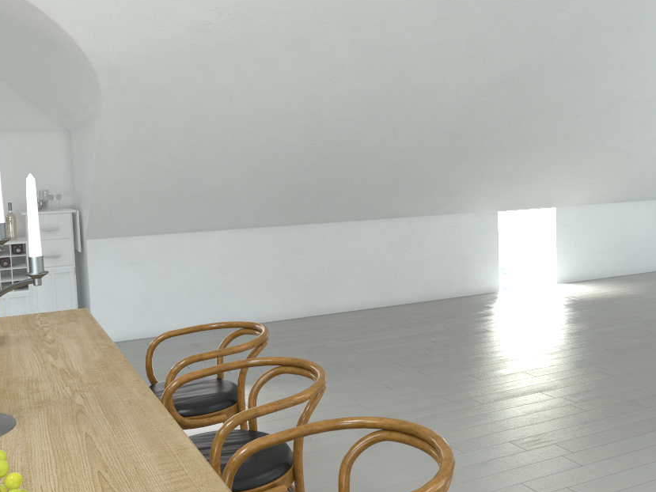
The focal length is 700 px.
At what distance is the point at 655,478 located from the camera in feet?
10.3

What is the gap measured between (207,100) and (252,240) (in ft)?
6.43

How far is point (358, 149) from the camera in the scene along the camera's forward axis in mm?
5969

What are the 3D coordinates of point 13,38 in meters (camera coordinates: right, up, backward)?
(-2.09, 1.38, -4.61)

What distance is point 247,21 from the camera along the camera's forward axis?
4.37 meters

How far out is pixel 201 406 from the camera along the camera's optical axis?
2.83 metres

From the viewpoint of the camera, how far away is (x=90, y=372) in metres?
2.20

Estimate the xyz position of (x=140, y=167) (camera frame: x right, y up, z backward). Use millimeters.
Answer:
(-1427, 599, -5310)

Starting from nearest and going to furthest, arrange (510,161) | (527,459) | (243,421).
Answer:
(243,421), (527,459), (510,161)

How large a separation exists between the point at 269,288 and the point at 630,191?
4653 millimetres

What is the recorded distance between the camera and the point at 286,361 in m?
2.56

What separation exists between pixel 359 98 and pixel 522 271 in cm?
1677

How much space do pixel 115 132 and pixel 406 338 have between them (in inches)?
111

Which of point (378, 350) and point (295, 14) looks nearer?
point (295, 14)

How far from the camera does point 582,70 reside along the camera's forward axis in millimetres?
5926

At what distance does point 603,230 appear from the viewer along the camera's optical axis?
8539 millimetres

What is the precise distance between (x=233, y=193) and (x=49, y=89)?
1.66m

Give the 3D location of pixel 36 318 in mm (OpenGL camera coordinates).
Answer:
(-1290, -320, -3109)

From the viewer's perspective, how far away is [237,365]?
259cm

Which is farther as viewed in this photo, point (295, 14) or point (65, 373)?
point (295, 14)

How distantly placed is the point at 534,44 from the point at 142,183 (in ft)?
10.7

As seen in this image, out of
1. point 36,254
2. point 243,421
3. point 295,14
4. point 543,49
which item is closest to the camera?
point 36,254
